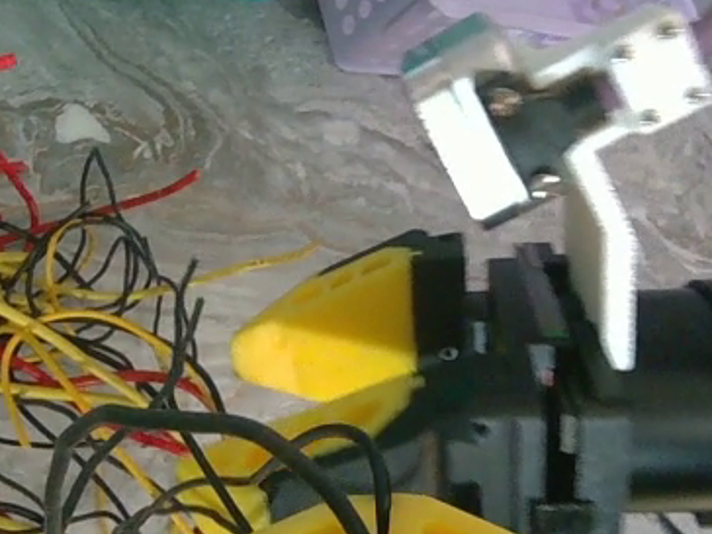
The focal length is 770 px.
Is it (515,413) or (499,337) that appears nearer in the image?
(515,413)

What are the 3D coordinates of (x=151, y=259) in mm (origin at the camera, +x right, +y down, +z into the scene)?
(-81, -3, 307)

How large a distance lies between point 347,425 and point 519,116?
71mm

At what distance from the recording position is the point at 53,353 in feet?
0.838

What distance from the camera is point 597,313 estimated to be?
0.170 m

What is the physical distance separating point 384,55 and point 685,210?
30.2 cm

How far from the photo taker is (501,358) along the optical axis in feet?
0.533

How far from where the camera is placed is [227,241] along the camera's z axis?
337 mm

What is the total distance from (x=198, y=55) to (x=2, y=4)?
0.085m

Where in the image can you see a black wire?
[282,448]

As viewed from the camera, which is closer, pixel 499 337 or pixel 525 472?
pixel 525 472

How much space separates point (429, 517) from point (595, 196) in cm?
9.2

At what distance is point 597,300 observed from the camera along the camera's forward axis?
16.8 cm

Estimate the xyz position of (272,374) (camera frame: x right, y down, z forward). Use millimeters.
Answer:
(-26, 33, 239)

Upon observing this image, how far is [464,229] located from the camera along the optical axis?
426 mm

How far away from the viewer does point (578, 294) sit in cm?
18.2

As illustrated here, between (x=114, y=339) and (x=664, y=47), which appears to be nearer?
(x=664, y=47)

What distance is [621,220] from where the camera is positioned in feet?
0.515
